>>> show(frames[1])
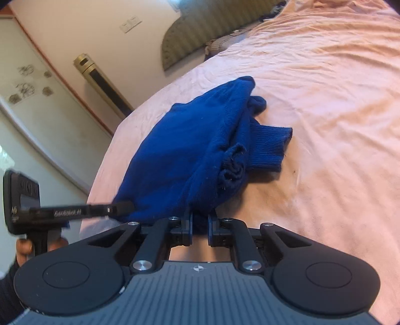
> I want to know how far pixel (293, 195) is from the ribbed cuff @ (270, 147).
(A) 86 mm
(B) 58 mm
B
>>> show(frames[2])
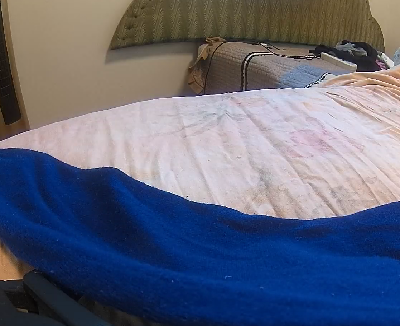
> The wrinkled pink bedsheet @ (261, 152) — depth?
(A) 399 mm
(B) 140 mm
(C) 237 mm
C
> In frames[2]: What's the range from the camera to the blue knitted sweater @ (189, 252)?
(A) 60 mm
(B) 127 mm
B
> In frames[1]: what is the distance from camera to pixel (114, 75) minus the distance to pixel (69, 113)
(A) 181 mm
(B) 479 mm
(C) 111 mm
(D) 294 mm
A
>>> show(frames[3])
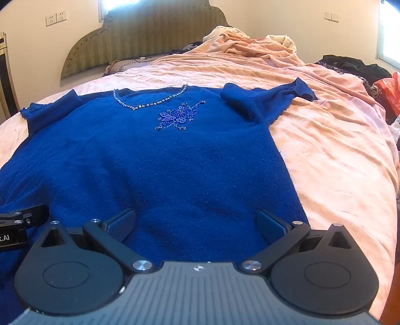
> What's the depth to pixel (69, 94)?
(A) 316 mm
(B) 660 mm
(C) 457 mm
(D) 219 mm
A
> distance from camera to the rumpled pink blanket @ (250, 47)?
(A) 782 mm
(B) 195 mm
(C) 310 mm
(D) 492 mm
A
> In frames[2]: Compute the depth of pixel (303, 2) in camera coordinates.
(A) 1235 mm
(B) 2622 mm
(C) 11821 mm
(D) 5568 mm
A
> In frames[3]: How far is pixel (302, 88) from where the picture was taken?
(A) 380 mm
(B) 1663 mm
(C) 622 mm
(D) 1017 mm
A
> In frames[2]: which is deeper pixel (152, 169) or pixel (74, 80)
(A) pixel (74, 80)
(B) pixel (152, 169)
A
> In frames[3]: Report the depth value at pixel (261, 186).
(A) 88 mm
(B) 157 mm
B
